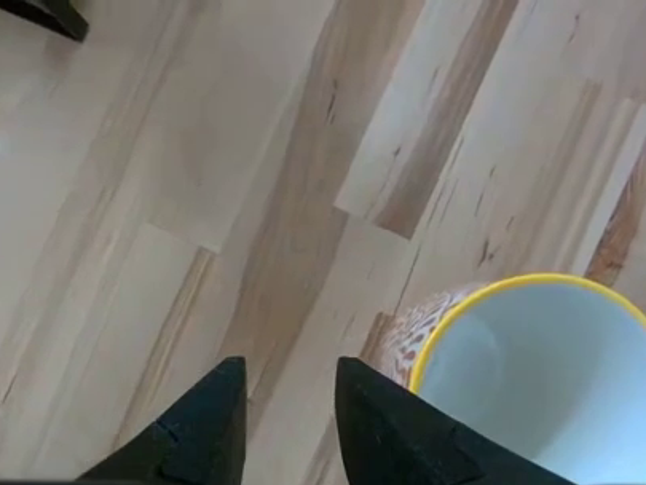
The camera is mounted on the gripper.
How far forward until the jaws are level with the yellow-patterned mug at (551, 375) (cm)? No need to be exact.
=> 14 cm.
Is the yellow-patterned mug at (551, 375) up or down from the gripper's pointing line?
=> Down.
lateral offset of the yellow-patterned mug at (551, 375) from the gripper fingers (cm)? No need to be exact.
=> 14 cm right.
